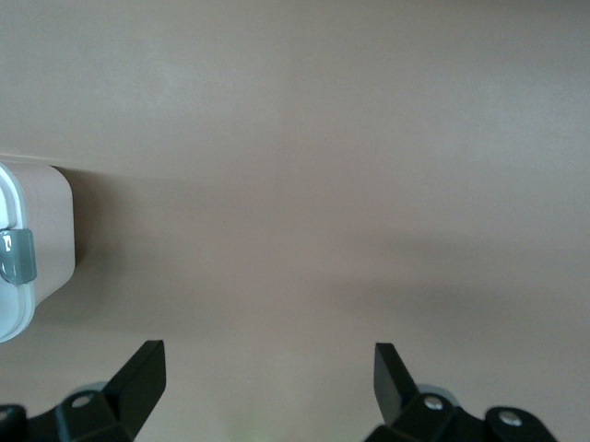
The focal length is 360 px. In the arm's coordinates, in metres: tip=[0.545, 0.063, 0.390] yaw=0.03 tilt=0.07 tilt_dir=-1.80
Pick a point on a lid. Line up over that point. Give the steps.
Lid: pixel (17, 249)
Going straight down, the gripper lands at: (292, 214)
Error right in the picture ≈ -0.319 m
Error up in the picture ≈ -0.013 m
Picture right, in the arm's axes = (cos(yaw), sin(yaw)) = (cos(0.03), sin(0.03)) = (1.000, 0.030)
Picture up, in the arm's axes = (-sin(yaw), cos(yaw)) = (-0.030, 1.000)
Move = error right × picture right + error up × picture up = -0.319 × (1.000, 0.030) + (-0.013) × (-0.030, 1.000) = (-0.319, -0.023) m
New position = tip + move = (0.545, 0.063) + (-0.319, -0.023) = (0.226, 0.040) m
Distance to move = √((-0.319)² + (-0.023)²) = 0.320 m
Lined up before moving (within 0.02 m)? 0.320 ≥ 0.02, so no
